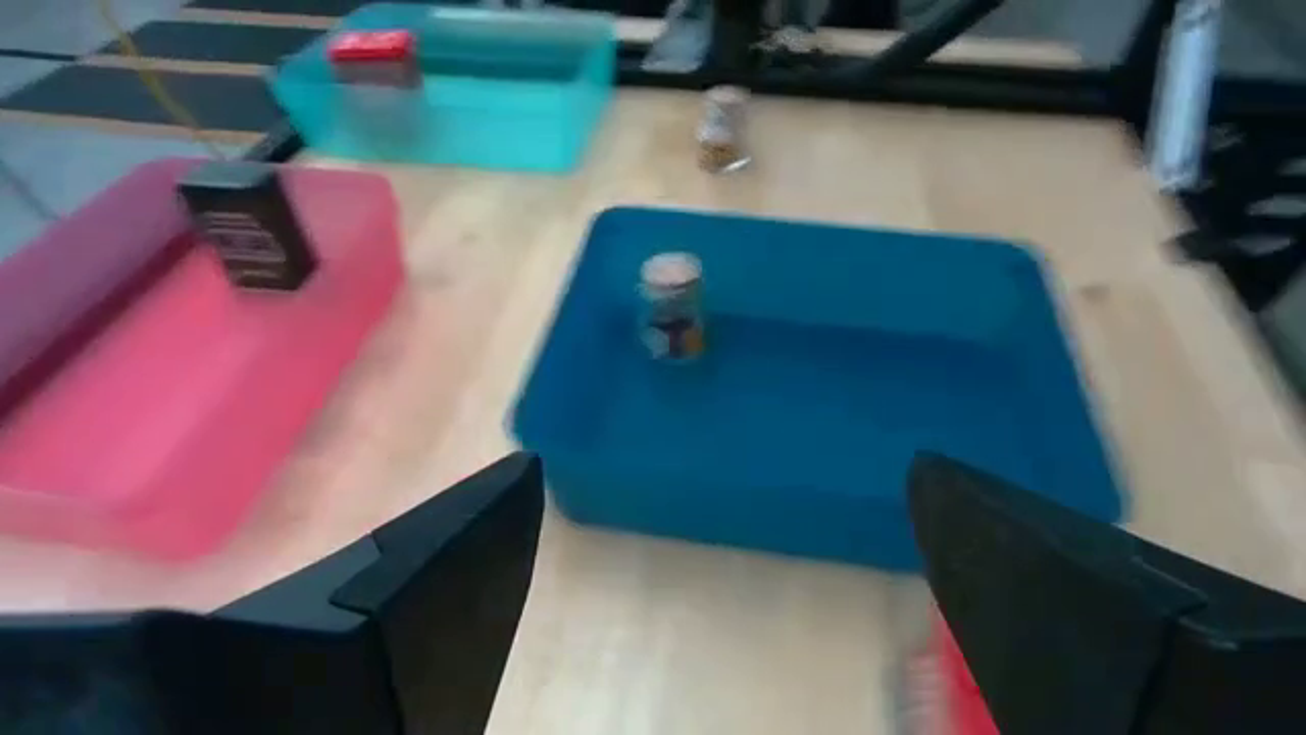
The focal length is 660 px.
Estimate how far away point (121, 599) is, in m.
0.303
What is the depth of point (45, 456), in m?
0.356
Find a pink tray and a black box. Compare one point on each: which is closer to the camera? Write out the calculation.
Pink tray: at (147, 439), depth ≈ 36.3 cm
Black box: at (241, 215), depth ≈ 40.3 cm
Comparison: 36.3 < 40.3
Closer: pink tray
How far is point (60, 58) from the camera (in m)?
2.879
